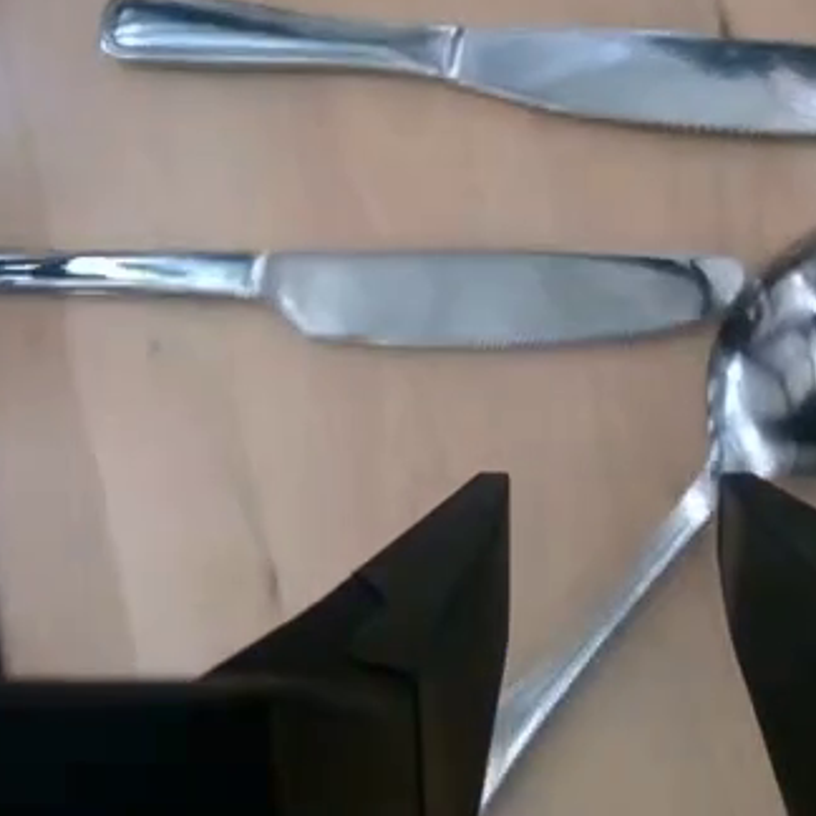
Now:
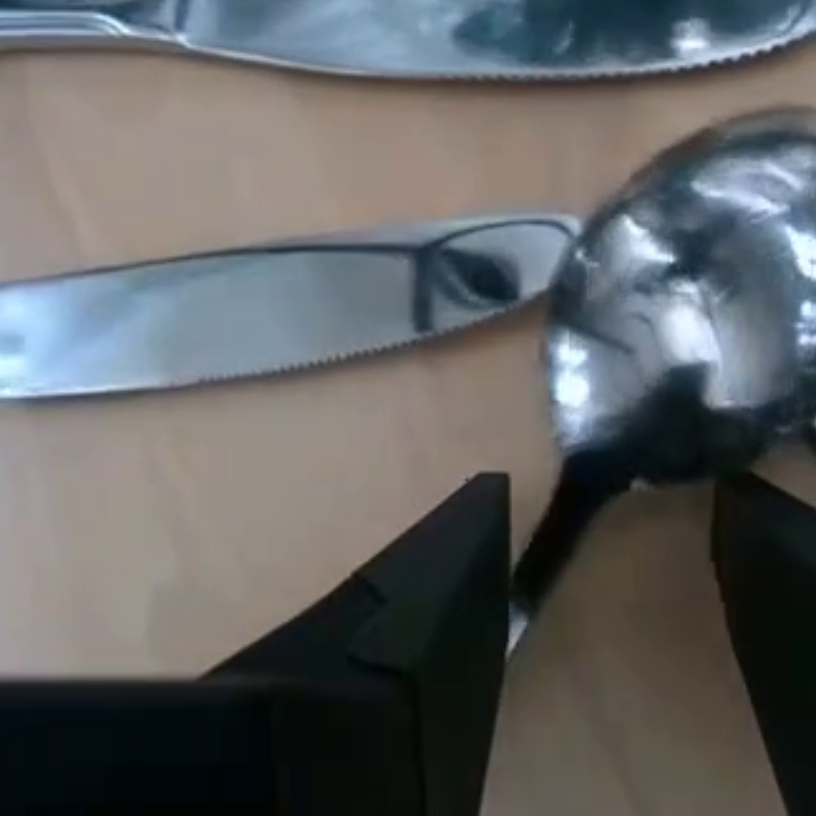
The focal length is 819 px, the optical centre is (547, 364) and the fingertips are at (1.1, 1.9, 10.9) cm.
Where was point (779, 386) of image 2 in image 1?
out of view
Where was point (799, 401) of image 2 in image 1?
out of view
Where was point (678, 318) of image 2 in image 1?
out of view
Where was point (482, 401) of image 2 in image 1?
[659, 388]
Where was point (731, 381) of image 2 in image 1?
out of view
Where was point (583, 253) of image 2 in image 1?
[762, 297]
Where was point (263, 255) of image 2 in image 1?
[509, 257]
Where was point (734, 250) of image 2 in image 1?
out of view
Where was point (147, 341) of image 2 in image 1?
[422, 311]
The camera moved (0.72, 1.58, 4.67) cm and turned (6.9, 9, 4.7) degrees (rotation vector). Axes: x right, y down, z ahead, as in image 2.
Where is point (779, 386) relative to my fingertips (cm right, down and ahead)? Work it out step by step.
Match in image 1: out of view, so can't triangulate
Estimated depth ≈ 9.8 cm
Right of the camera = (x - centre x) * depth / focal length = (779 - 547) * 9.8 / 819 = 2.8 cm
Down from the camera = (y - centre y) * depth / focal length = (386 - 364) * 9.8 / 819 = 0.3 cm
Offset = (right, down, depth) - fingertips = (2.8, 0.3, 9.8) - (1.1, 1.9, 10.9) = (1.7, -1.6, -1.1) cm
Between the fingers? no
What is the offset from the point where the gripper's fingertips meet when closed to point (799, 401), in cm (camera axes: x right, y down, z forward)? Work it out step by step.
Match in image 1: out of view, so can't triangulate
Estimated depth ≈ 9.9 cm
Right of the camera = (x - centre x) * depth / focal length = (799 - 547) * 9.9 / 819 = 3.0 cm
Down from the camera = (y - centre y) * depth / focal length = (401 - 364) * 9.9 / 819 = 0.4 cm
Offset = (right, down, depth) - fingertips = (3.0, 0.4, 9.9) - (1.1, 1.9, 10.9) = (1.9, -1.5, -1.0) cm
Between the fingers? maybe
